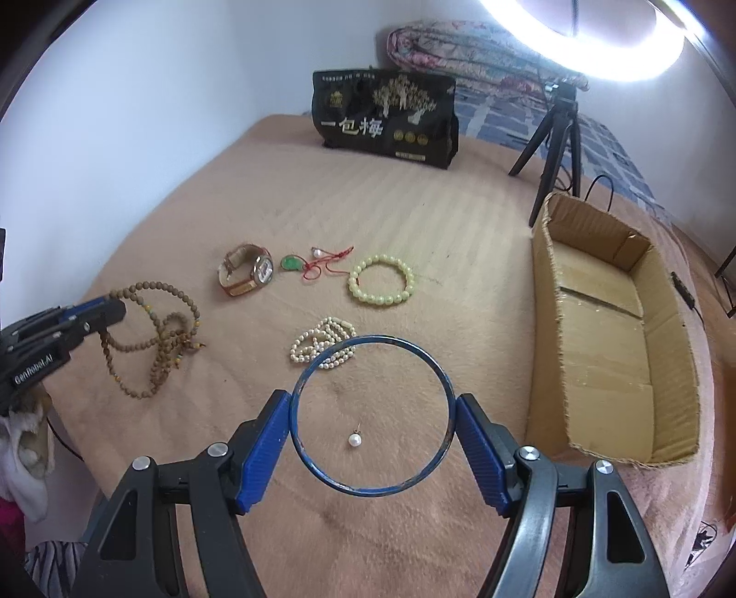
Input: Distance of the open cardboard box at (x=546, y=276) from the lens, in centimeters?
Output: About 19.7 centimeters.
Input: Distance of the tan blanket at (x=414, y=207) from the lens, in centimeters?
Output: About 31.7 centimeters.
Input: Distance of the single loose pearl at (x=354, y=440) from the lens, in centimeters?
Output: About 18.1 centimeters.
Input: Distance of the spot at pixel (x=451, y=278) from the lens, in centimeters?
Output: About 25.6 centimeters.
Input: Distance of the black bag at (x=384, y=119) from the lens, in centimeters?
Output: About 34.7 centimeters.
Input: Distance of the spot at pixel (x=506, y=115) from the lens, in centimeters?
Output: About 58.6 centimeters.
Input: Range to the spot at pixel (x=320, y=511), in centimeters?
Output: That's 16.0 centimeters.
